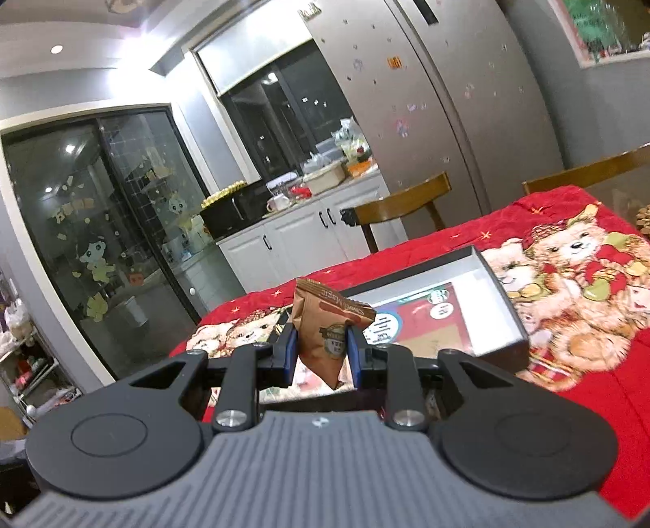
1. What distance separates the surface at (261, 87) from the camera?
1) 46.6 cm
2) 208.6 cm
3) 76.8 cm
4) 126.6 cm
2) 208.6 cm
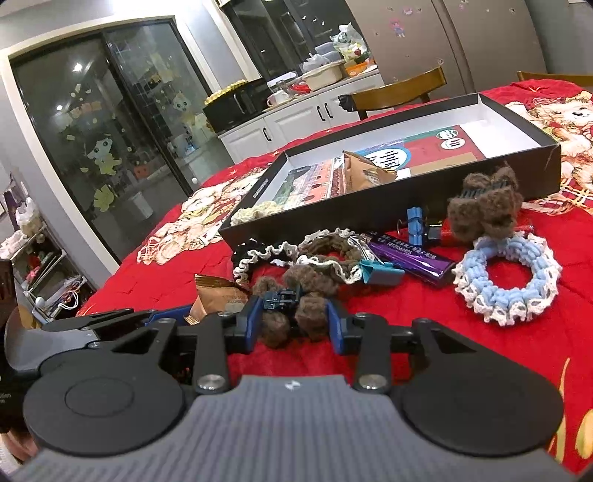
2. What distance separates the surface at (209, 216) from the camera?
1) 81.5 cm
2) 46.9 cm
2) 46.9 cm
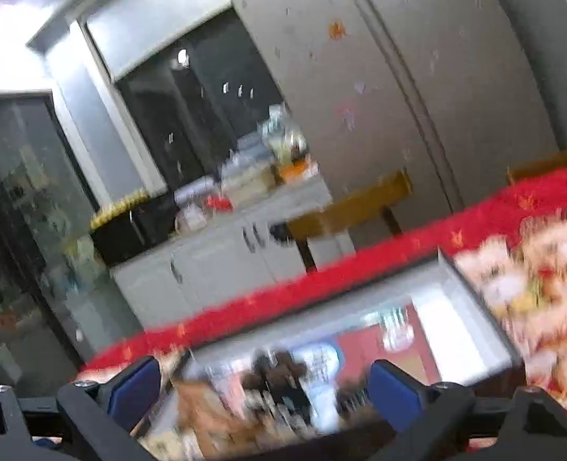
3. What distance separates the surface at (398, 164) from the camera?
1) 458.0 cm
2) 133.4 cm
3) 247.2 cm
2) 133.4 cm
